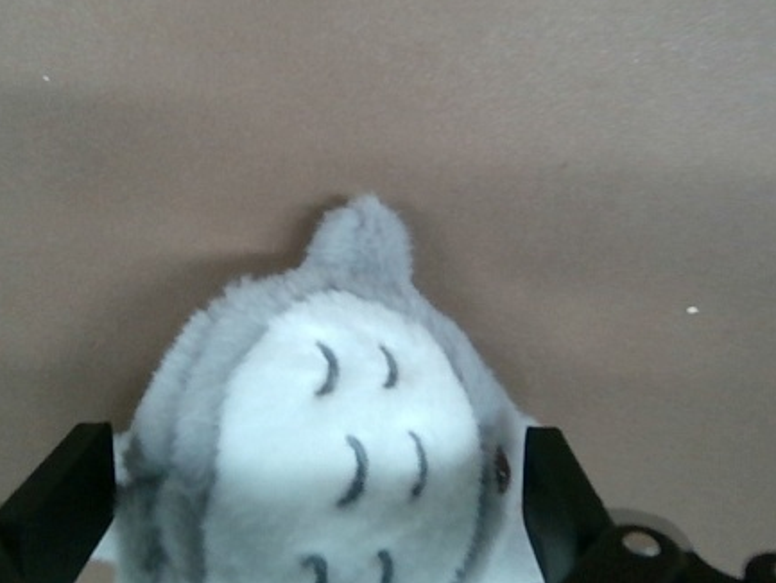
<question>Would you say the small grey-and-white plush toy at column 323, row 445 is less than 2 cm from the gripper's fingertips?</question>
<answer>no</answer>
